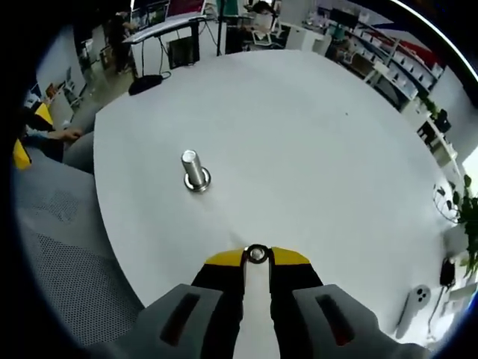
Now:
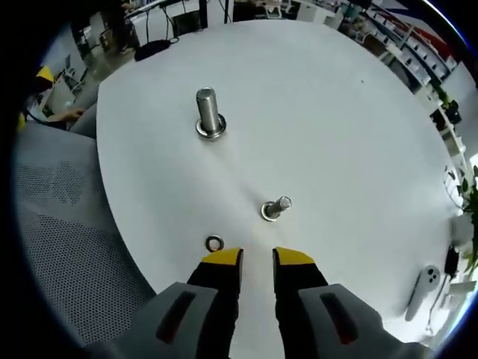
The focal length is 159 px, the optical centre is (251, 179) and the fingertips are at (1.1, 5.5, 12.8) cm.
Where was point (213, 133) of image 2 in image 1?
[200, 187]
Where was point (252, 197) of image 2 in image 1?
[239, 242]
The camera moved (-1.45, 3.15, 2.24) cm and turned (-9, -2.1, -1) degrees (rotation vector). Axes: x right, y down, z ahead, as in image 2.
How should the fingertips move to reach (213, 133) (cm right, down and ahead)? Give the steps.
Same point in image 1: (200, 187)
Lens distortion: too large to triangulate
Depth by eye: about 17.6 cm
Right of the camera: about -4.4 cm
Down from the camera: about -5.4 cm
From the fingertips = (right, down, depth) - fingertips = (-4.4, -5.4, 17.6) - (1.1, 5.5, 12.8) = (-5.5, -10.9, 4.8) cm
Between the fingers? no
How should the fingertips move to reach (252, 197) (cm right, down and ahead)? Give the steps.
Same point in image 1: (239, 242)
Lens distortion: too large to triangulate
Depth by eye: about 17.1 cm
Right of the camera = (x - centre x) * depth / focal length = (252 - 251) * 17.1 / 159 = 0.1 cm
Down from the camera = (y - centre y) * depth / focal length = (197 - 179) * 17.1 / 159 = 1.9 cm
From the fingertips = (right, down, depth) - fingertips = (0.1, 1.9, 17.1) - (1.1, 5.5, 12.8) = (-1.0, -3.6, 4.3) cm
Between the fingers? no
